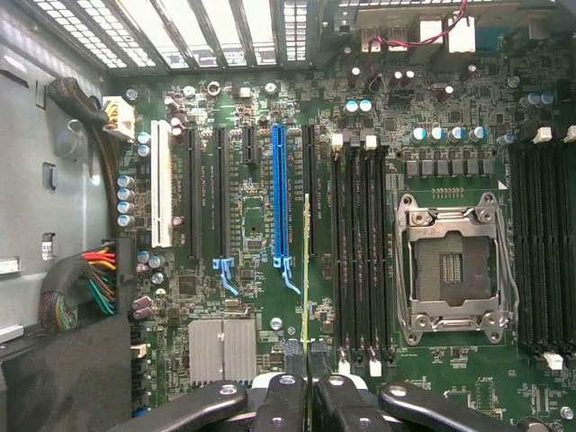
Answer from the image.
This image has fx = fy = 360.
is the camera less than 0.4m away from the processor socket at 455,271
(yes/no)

yes

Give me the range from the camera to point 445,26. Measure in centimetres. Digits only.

22.3

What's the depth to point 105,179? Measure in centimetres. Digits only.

24.8

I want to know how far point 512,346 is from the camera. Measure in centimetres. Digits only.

24.1

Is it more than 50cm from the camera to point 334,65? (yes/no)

no

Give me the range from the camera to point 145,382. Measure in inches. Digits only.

9.6

